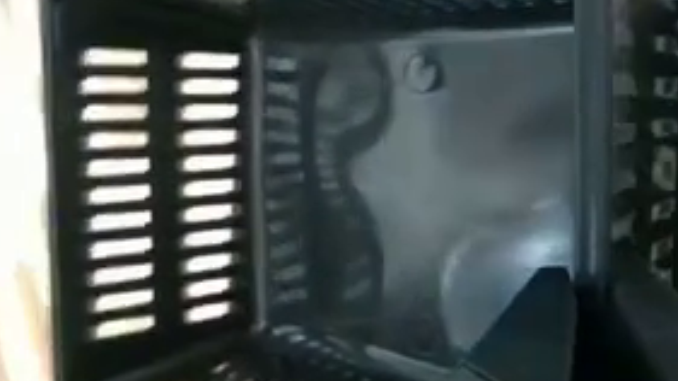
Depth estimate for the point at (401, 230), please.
18.2 cm
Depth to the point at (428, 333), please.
17.7 cm
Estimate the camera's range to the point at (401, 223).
18.2 cm
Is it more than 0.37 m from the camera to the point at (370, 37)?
No
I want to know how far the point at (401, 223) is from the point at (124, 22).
8.3 cm
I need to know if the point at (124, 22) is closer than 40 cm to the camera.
Yes
